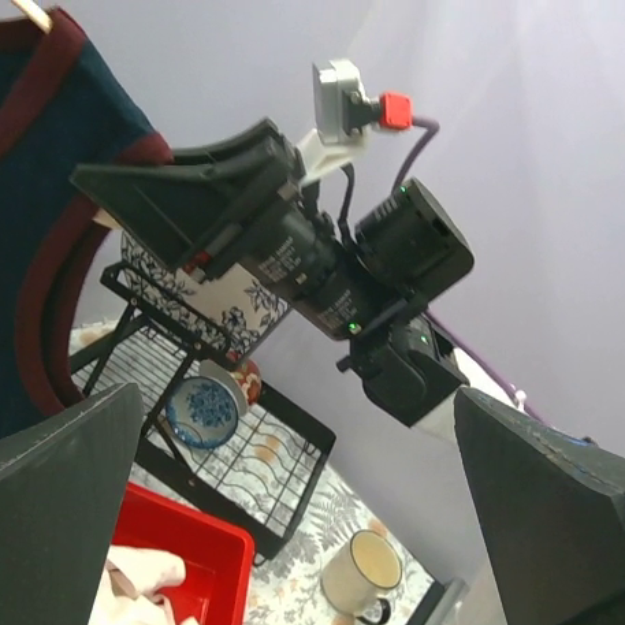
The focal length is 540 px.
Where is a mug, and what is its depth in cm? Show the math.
Position in the image: (364, 570)
Edge pixels: (346, 613), (382, 538)
Size in the image = √((382 − 346)² + (613 − 538)²) = 83 px
Physical size ≈ 11.5 cm
Depth = focal length × physical size / size in the image = 540 × 11.5 / 83 = 74.8 cm
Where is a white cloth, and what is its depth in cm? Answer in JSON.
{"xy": [130, 618], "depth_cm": 49.6}
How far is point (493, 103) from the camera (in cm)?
78.4
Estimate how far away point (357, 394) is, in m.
1.00
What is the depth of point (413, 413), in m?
0.40
